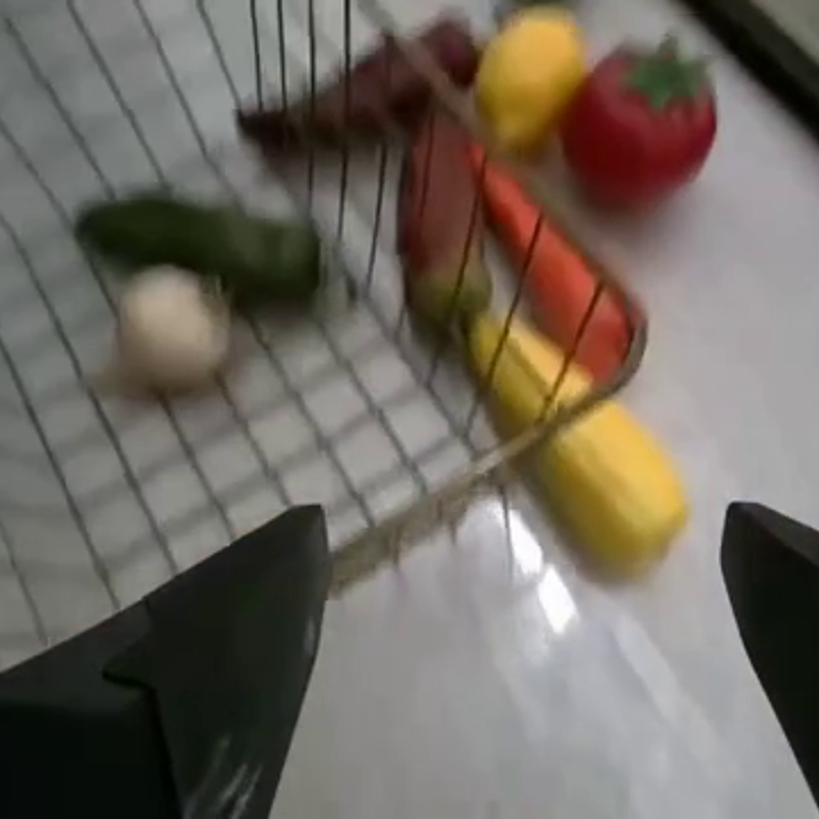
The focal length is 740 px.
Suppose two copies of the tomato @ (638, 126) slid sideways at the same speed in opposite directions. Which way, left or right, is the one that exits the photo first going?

right

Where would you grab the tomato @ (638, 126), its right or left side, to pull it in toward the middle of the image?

left

